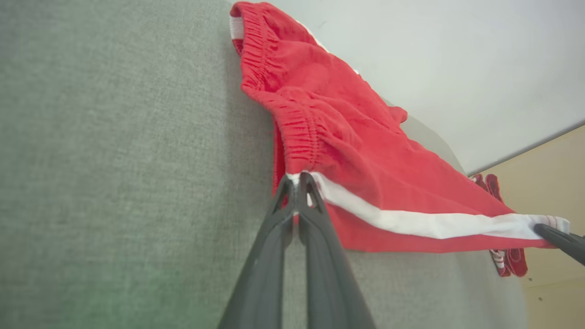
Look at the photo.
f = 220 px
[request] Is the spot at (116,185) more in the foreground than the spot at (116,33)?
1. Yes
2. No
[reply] 1
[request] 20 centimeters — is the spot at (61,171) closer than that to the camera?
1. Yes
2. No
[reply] 1
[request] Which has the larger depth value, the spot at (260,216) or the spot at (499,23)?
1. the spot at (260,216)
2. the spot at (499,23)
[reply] 2
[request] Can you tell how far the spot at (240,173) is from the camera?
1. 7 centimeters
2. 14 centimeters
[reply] 2
